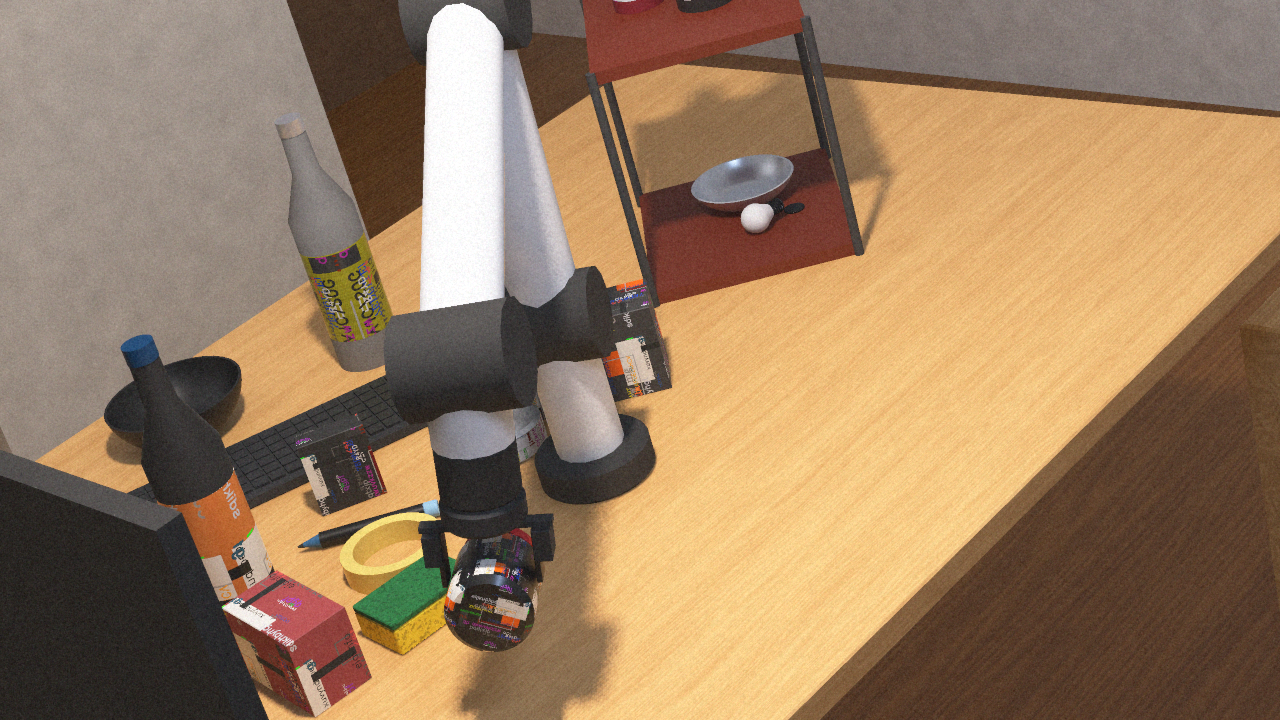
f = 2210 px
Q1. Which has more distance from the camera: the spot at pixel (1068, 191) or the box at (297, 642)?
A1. the spot at pixel (1068, 191)

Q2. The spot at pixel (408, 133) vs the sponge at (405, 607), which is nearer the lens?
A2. the sponge at (405, 607)

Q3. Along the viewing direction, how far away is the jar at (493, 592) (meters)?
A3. 1.77 m

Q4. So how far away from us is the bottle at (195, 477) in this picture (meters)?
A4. 2.01 m

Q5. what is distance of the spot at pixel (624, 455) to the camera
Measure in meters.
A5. 2.12 m

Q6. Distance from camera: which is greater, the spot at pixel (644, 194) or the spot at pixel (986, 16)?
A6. the spot at pixel (986, 16)

